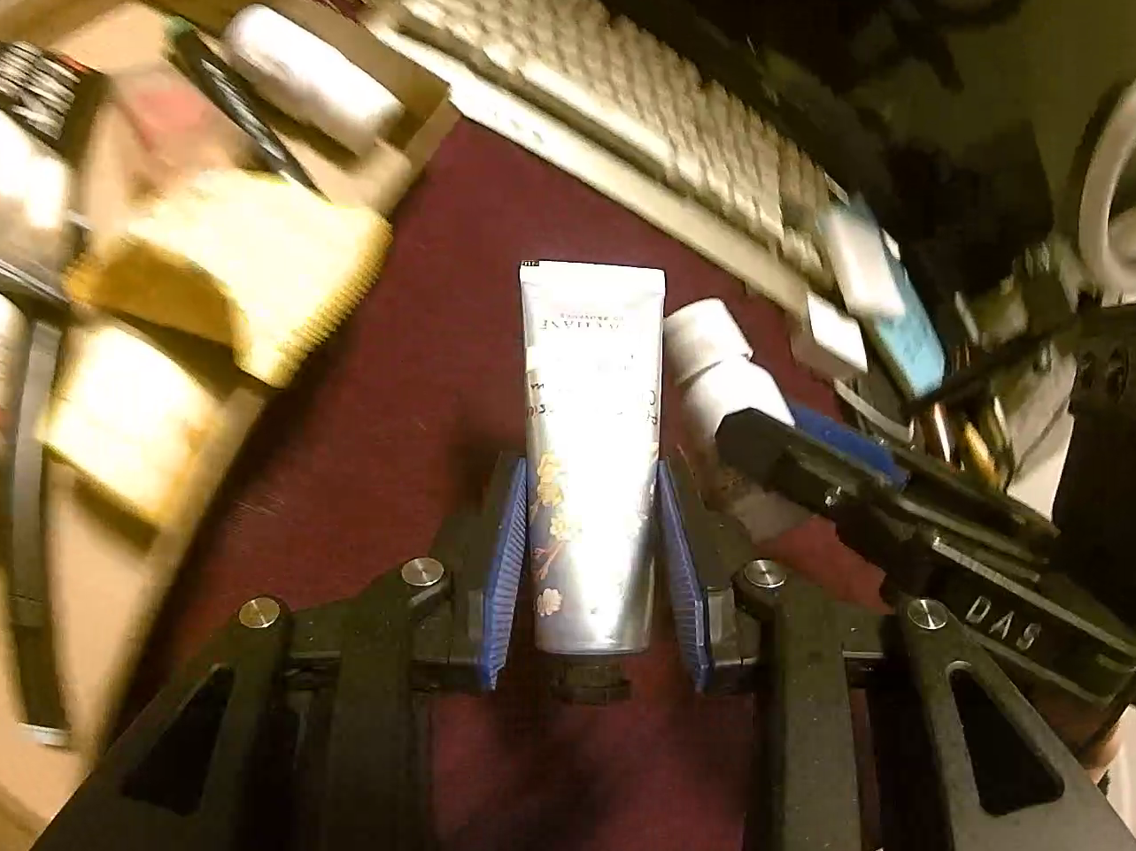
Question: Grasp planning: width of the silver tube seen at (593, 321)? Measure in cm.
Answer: The silver tube seen at (593, 321): about 2.8 centimetres.

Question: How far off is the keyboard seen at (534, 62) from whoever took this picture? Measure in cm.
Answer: Estimated at 28.0 centimetres.

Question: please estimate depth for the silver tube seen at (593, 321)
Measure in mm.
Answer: I'd estimate 128 millimetres.

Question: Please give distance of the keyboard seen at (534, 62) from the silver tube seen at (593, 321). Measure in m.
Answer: Estimated: 0.220 metres.

